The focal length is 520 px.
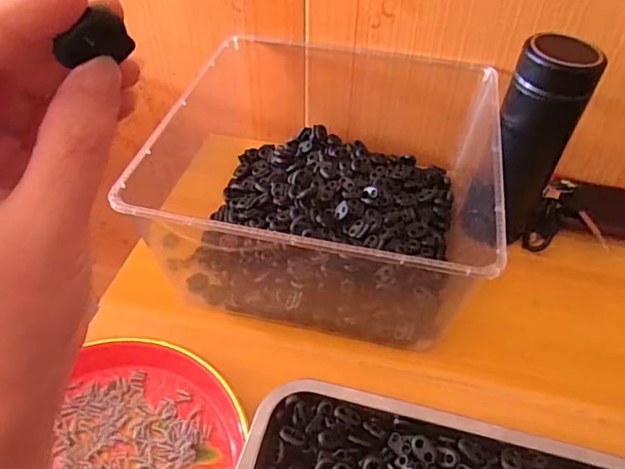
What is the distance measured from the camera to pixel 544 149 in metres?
0.515

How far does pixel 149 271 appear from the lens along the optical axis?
53.1 centimetres

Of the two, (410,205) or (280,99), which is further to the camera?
(280,99)

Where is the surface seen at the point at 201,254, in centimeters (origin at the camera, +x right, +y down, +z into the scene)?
(-11.7, 2.1, 54.5)

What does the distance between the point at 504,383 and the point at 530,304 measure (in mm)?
99

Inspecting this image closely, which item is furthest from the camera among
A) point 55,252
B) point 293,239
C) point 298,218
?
point 298,218

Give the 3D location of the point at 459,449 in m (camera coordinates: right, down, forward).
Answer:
(0.107, 0.156, 0.378)

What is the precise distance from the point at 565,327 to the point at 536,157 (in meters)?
0.173

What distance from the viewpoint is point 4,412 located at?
0.527 feet

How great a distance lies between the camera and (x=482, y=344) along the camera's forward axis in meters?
0.518

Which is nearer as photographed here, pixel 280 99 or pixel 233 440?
pixel 233 440

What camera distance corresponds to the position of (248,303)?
0.494 meters

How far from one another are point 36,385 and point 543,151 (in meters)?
0.491

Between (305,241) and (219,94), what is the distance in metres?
0.380

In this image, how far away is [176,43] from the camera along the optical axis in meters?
0.679

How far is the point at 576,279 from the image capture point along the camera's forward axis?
0.553 metres

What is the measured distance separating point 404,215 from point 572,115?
18.4 cm

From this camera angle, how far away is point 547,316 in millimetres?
531

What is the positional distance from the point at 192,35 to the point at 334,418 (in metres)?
0.506

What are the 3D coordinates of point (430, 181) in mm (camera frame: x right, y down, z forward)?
(142, -64, 626)

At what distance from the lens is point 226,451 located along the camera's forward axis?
40.8 centimetres

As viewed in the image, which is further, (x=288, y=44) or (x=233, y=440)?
(x=288, y=44)

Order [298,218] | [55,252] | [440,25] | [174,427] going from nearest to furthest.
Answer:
[55,252] → [174,427] → [298,218] → [440,25]
